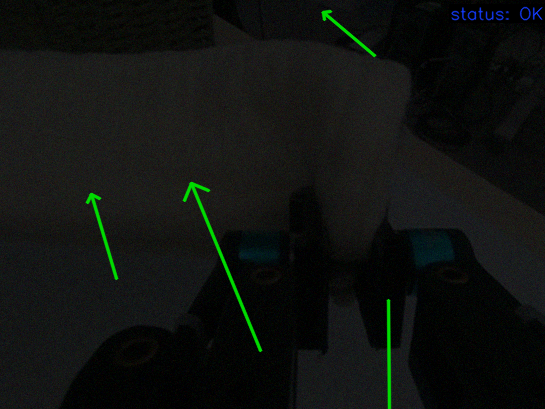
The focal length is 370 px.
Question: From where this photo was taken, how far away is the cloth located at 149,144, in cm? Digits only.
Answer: 12.5

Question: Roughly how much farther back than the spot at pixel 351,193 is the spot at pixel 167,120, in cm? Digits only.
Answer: 3.7

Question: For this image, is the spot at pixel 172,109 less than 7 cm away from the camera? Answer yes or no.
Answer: no

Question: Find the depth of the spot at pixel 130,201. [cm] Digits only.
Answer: 12.3

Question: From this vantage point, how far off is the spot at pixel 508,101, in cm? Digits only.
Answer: 164.9

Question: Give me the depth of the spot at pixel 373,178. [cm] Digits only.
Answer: 9.1

